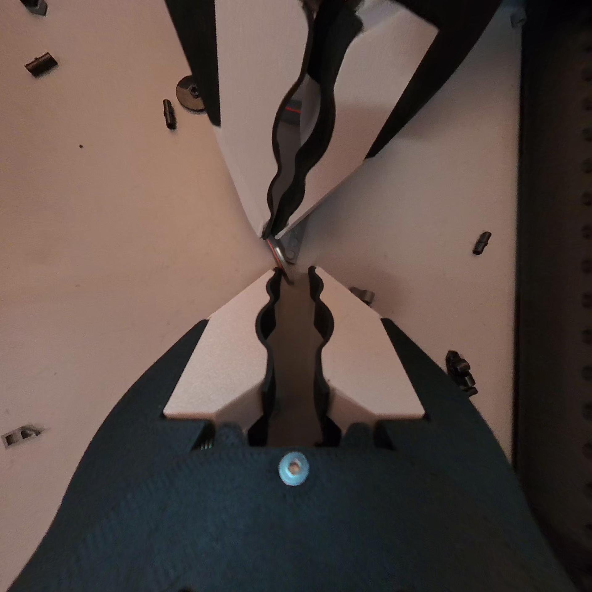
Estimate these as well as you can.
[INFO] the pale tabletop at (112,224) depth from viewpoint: 14.8 centimetres
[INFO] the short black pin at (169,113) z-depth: 15.1 centimetres
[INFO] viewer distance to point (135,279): 14.6 centimetres
